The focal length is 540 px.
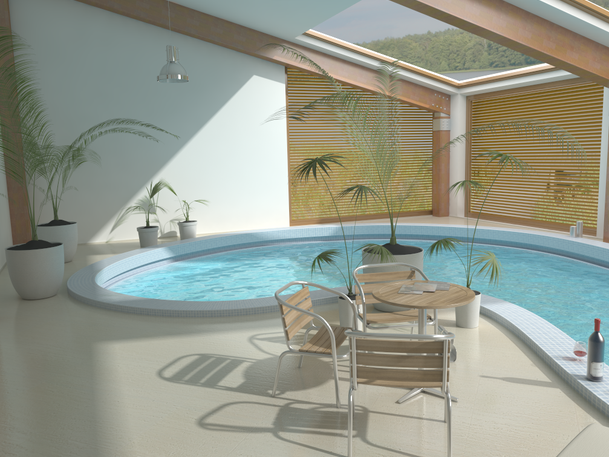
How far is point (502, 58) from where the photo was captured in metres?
17.6

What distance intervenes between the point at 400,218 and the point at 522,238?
12.3 feet

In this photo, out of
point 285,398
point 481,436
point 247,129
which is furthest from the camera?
point 247,129

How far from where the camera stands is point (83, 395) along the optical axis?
12.8ft

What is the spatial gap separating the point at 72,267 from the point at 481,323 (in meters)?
6.34

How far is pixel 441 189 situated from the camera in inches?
539

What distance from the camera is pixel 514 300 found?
6.96 m

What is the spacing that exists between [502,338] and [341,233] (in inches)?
286

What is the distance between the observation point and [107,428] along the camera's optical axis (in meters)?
3.41

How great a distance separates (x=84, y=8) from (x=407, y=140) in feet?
38.2

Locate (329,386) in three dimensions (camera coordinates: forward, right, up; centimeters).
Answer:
(393, 18, -116)

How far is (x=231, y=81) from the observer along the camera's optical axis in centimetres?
1163

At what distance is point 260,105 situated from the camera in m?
11.9

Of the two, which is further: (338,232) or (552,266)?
(338,232)

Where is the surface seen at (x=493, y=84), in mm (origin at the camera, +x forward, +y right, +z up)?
(12051, 4248, 3230)

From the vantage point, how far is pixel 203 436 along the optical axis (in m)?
3.27

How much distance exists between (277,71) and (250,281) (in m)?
5.64

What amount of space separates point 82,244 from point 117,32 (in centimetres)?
429

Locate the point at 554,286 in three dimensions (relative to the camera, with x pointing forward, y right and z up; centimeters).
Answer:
(763, 356, -82)

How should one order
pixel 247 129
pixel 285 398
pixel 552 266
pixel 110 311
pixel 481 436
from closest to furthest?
pixel 481 436 → pixel 285 398 → pixel 110 311 → pixel 552 266 → pixel 247 129

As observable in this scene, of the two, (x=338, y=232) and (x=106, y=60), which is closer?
(x=106, y=60)

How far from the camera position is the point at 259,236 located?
1145cm

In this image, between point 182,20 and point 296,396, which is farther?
point 182,20
